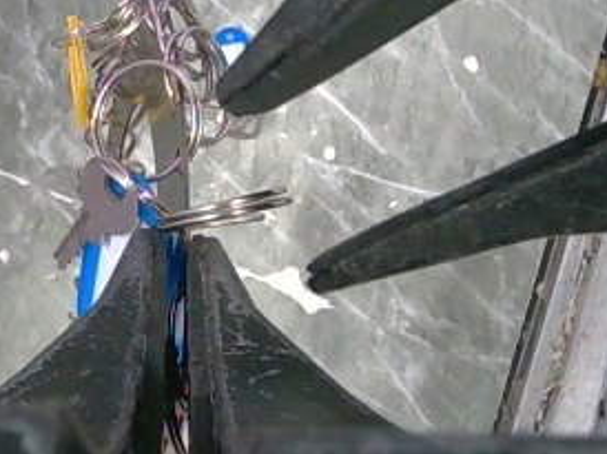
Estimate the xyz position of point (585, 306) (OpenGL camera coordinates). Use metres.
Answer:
(0.157, -0.044, -0.518)

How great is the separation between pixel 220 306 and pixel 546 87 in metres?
0.473

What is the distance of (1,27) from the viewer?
50.2cm

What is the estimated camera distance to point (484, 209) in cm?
10.7

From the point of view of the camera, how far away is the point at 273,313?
1.606 ft

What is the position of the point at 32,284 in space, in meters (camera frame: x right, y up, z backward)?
(-0.151, -0.032, -0.472)

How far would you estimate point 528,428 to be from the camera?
498 mm

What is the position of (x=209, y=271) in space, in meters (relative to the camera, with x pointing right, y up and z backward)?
(-0.014, -0.006, -0.124)

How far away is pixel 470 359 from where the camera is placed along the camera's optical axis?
19.72 inches

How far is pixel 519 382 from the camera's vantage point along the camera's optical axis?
19.79 inches

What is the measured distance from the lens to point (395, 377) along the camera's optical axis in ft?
1.614

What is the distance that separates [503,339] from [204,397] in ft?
1.443

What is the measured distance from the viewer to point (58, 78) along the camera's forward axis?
0.500 meters

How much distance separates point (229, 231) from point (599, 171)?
40.7cm

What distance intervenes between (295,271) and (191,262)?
369 millimetres

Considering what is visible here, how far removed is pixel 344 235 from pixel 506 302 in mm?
97

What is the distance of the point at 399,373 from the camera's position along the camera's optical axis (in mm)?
493
